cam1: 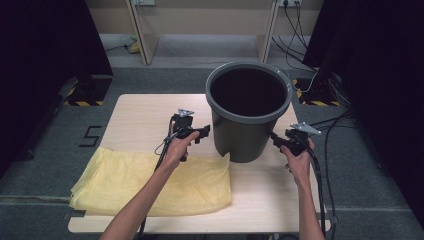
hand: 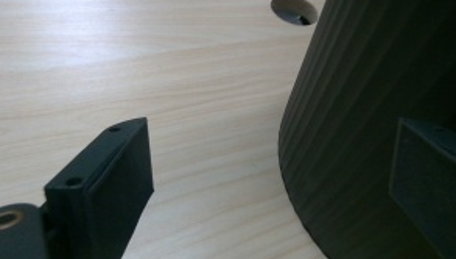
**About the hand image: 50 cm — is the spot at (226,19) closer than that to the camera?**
yes

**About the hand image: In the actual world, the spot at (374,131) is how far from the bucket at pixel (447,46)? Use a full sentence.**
Measured point to point, the spot at (374,131) and the bucket at pixel (447,46) are 4.1 cm apart.

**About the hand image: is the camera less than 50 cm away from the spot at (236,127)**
yes

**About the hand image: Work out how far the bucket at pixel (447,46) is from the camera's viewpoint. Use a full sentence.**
Along the camera's viewing axis, the bucket at pixel (447,46) is 9.9 cm out.

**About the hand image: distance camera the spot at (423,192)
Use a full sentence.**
Seen from the camera, the spot at (423,192) lies at a depth of 8.1 cm.

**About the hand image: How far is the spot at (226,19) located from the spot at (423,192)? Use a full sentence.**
The actual distance between the spot at (226,19) and the spot at (423,192) is close to 26.1 cm.

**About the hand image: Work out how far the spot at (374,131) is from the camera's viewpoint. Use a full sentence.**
The range from the camera to the spot at (374,131) is 12.9 cm.

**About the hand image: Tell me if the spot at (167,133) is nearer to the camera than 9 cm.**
no

